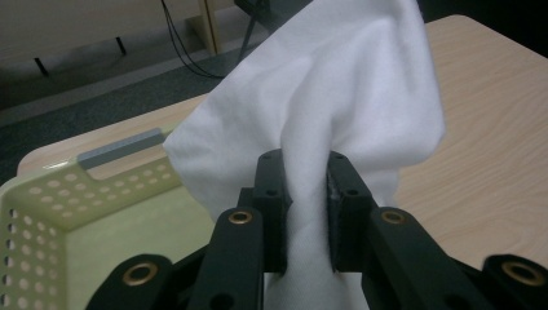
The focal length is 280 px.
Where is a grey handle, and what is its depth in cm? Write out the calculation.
Pixel: (126, 146)
Edge pixels: (80, 163), (161, 134)
Span in the image = √((161 − 80)² + (163 − 134)²) = 86 px
Physical span ≈ 7.8 cm
Depth = focal length × physical span / span in the image = 280 × 7.8 / 86 = 25.4 cm
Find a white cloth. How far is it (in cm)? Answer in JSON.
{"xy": [331, 89], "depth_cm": 10.2}
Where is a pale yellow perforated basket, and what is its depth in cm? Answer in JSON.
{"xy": [83, 221], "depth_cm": 30.5}
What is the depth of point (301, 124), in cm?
9.6
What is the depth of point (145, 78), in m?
1.513
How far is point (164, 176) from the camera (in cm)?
31.5
